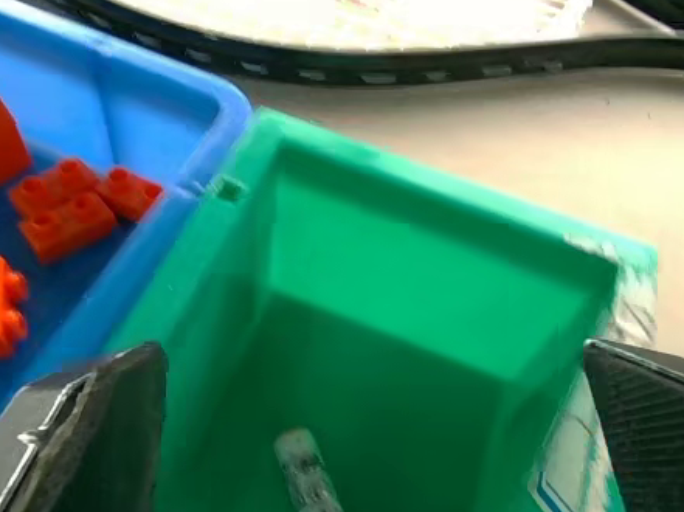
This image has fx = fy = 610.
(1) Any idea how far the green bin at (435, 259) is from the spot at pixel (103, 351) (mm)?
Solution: 93 mm
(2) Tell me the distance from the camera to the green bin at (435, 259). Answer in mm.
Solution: 178 mm
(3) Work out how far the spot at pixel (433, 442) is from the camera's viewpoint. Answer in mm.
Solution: 196 mm
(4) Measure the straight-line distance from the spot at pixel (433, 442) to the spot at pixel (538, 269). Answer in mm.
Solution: 67 mm
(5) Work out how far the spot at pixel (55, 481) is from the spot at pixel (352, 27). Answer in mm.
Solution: 294 mm
